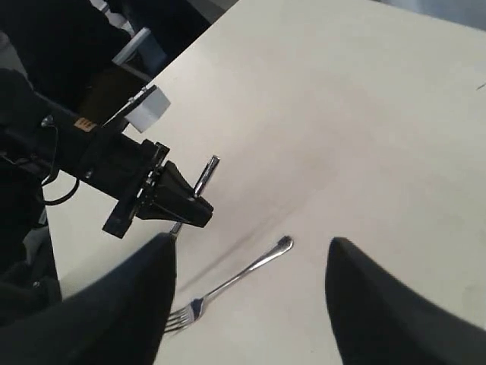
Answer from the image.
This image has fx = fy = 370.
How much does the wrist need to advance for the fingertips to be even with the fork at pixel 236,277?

0.28 meters

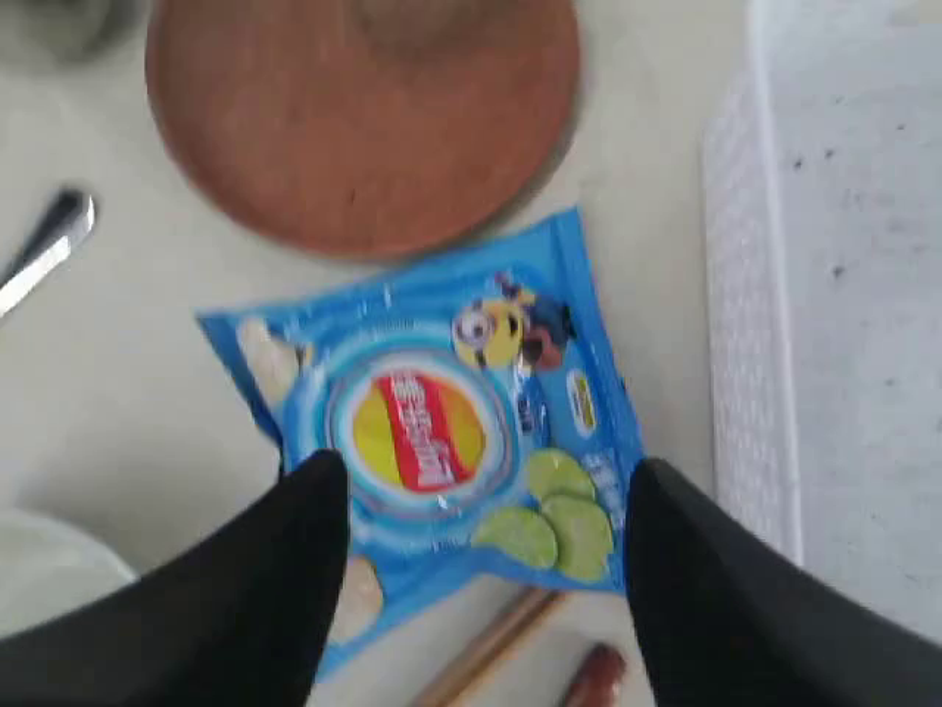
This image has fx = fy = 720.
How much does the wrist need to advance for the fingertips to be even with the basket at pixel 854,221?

0.15 meters

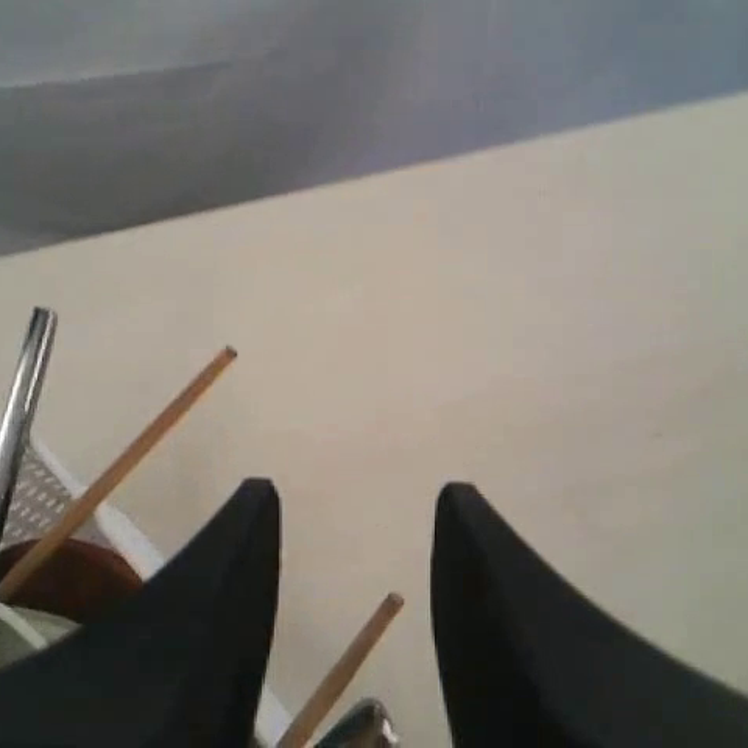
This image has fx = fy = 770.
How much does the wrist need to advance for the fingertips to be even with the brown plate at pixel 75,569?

0.14 meters

